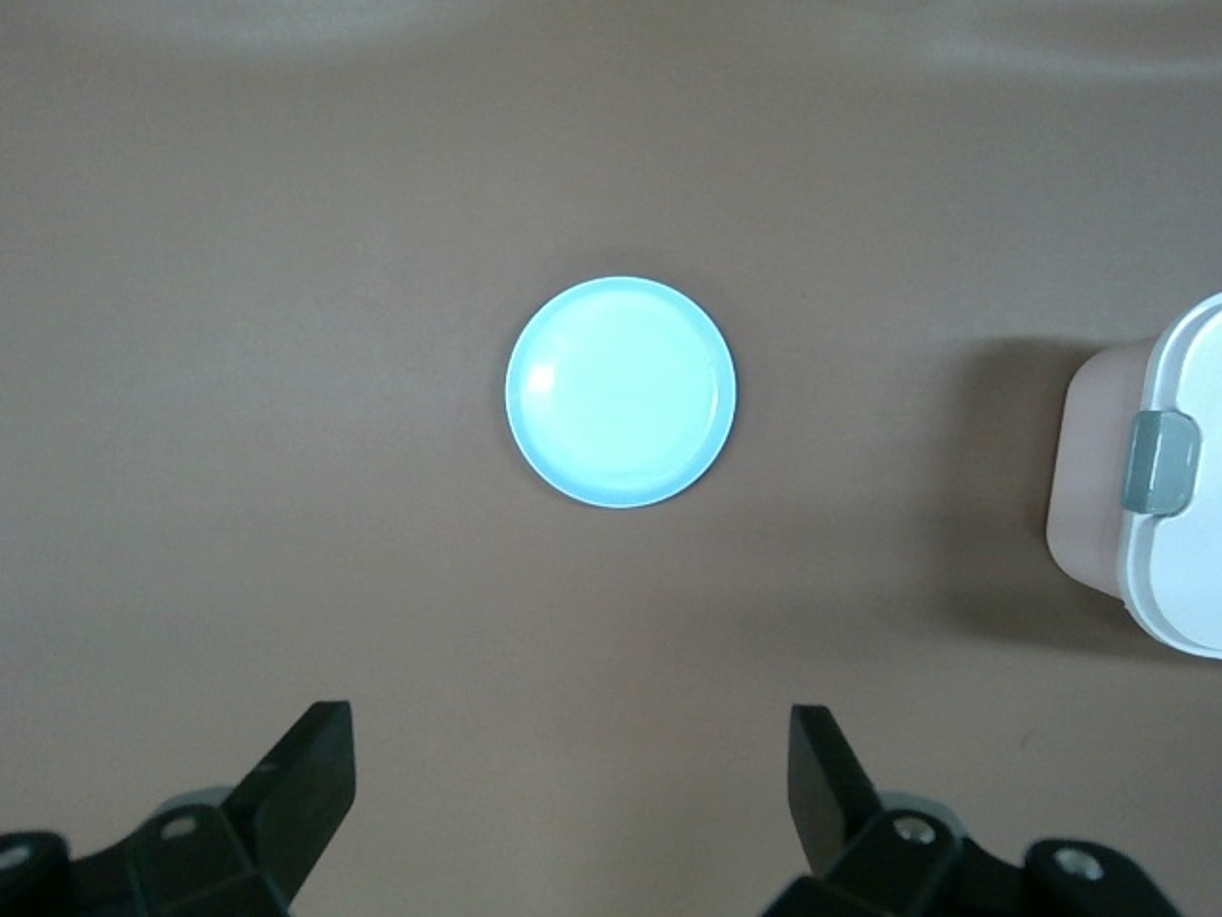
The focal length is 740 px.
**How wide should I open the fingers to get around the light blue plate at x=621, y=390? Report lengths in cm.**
18.6 cm.

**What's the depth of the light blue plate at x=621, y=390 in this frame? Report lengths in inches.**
24.1 in.

